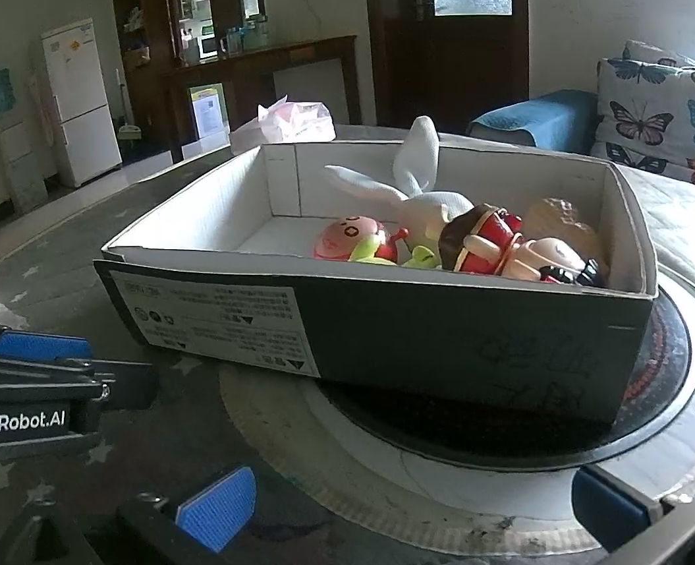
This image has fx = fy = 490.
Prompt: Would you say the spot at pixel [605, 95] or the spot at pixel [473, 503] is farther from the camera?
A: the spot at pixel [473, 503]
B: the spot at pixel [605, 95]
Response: B

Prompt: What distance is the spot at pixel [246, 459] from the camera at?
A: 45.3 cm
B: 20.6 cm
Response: B

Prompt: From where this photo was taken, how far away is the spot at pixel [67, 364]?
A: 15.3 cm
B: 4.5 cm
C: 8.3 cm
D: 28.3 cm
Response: A

